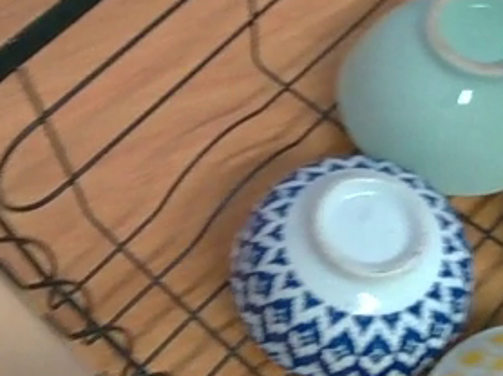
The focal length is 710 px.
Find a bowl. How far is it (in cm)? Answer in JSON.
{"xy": [351, 255], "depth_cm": 29.9}
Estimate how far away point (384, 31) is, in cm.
36.9
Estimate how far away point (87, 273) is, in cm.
38.5
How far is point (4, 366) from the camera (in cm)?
17.6
